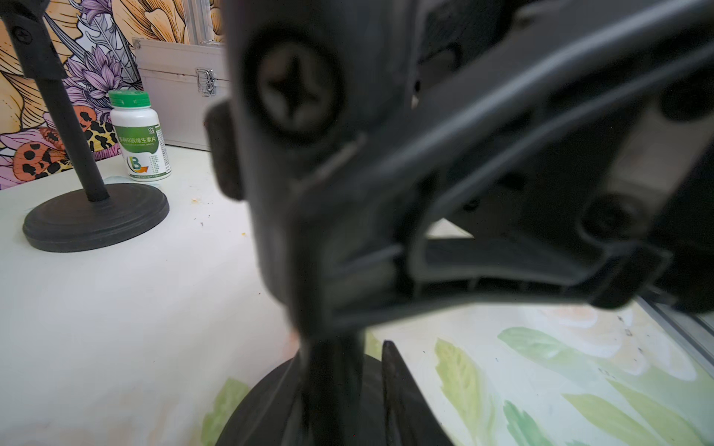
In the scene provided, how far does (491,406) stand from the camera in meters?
0.153

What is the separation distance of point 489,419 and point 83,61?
0.667 metres

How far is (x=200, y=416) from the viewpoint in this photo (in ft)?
0.449

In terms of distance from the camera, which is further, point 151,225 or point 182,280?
point 151,225

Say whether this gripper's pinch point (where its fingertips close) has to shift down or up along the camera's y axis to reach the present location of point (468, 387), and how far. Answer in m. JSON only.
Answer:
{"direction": "down", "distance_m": 0.053}

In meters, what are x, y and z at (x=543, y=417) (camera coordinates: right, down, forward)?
(0.117, 0.114, 0.150)

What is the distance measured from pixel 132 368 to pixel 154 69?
1.570 ft

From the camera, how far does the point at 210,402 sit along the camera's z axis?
0.142 meters

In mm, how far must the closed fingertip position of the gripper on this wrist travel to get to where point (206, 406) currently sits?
105

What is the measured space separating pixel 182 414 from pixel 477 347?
192 millimetres

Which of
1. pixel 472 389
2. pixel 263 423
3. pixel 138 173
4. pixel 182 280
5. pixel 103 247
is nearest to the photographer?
pixel 263 423

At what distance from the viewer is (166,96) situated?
454 mm

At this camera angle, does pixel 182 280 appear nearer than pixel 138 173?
Yes

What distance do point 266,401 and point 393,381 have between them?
0.097 metres

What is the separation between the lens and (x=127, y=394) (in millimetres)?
143

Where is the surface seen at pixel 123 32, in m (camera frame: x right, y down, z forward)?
(-0.406, -0.310, 0.449)

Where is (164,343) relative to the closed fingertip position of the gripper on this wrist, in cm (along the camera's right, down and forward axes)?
(-12.5, 3.1, 7.4)

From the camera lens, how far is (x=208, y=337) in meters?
0.176

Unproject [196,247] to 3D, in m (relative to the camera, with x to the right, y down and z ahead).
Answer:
(-0.155, 0.030, 0.254)

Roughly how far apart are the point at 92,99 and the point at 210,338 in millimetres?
496

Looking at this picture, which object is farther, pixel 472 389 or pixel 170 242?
pixel 170 242

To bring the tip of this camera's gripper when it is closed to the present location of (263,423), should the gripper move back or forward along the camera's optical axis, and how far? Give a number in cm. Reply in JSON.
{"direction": "back", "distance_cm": 3.4}

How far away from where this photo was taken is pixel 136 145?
337 millimetres

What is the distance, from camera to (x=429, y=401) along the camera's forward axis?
15.2 cm

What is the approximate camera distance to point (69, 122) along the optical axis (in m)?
0.231

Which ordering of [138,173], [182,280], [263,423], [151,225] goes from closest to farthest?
[263,423]
[182,280]
[151,225]
[138,173]

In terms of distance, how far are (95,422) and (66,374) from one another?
41mm
